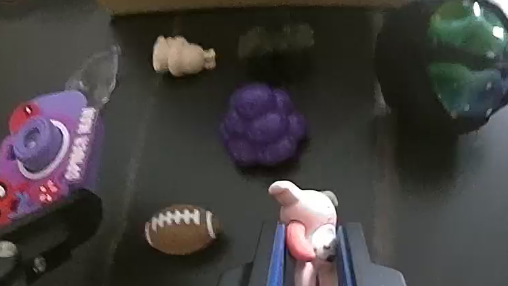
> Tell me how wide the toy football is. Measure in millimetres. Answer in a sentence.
That'd be about 21 mm.
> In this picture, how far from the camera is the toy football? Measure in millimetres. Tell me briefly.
Roughly 157 mm from the viewpoint.
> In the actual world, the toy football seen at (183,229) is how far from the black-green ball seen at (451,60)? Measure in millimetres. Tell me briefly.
Somewhere around 124 mm.
